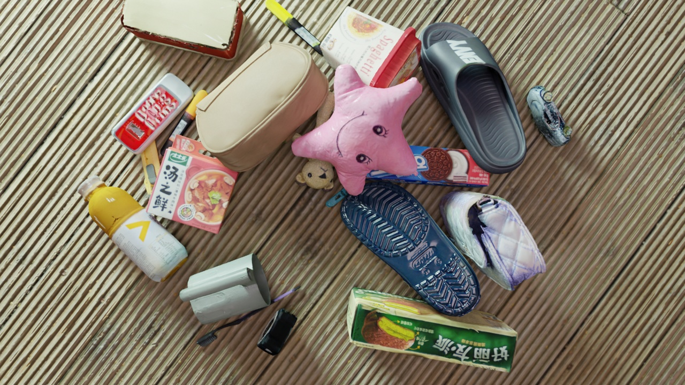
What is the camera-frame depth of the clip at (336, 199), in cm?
78.8
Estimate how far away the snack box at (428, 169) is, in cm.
77.5
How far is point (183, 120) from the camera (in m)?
0.773
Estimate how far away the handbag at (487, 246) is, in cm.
71.0
